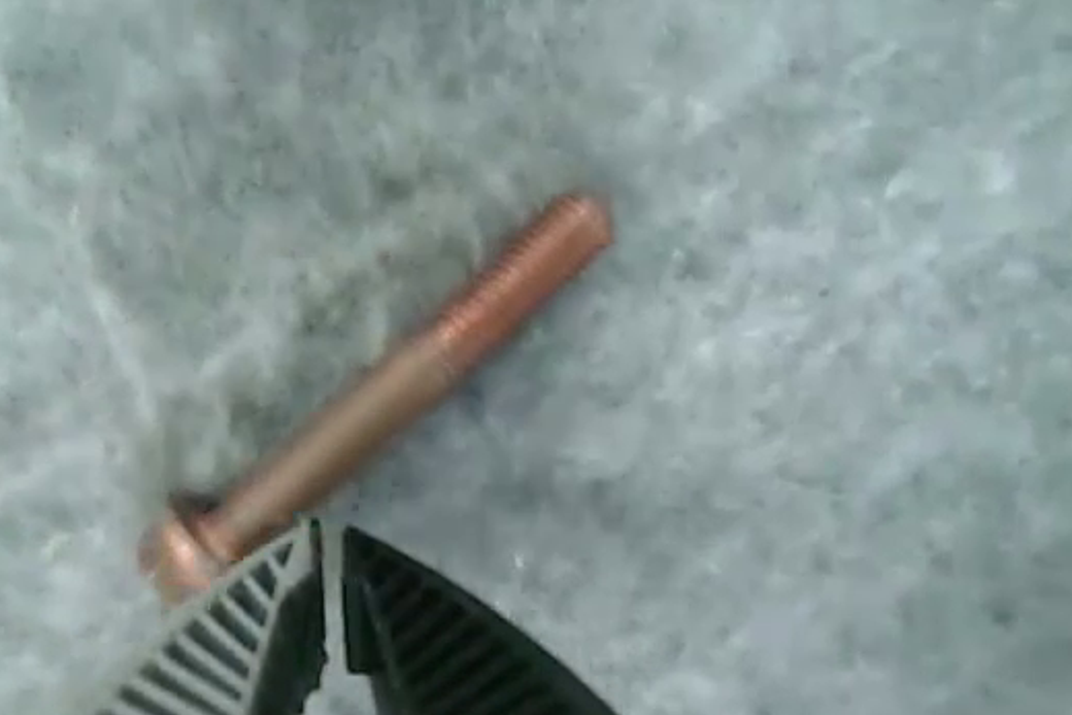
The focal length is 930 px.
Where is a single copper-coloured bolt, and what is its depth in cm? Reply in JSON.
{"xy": [384, 400], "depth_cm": 12.5}
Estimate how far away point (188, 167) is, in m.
0.119
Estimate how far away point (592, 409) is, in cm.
12.8
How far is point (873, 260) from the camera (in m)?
0.125
